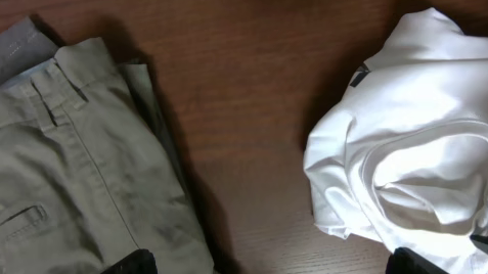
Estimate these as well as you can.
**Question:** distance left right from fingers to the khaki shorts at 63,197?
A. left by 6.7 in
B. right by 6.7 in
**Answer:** A.

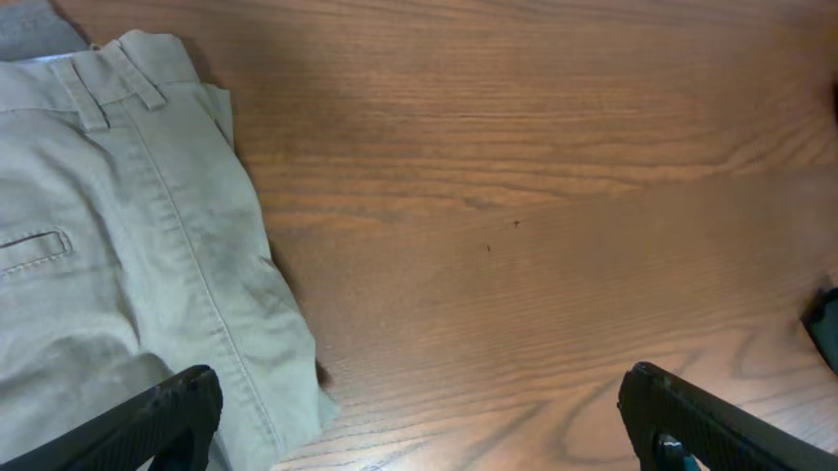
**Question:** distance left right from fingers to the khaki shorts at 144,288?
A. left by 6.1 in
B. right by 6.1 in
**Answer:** A.

